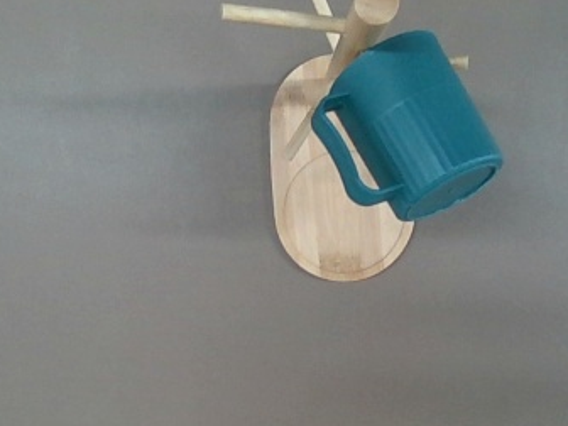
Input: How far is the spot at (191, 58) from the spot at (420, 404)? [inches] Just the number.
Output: 16.4
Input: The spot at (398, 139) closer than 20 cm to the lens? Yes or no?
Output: no
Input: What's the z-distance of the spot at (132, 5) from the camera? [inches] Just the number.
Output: 25.7
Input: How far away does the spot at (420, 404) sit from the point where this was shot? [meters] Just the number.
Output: 0.662
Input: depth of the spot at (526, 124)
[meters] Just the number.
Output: 0.660
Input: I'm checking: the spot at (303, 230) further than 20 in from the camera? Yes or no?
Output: yes
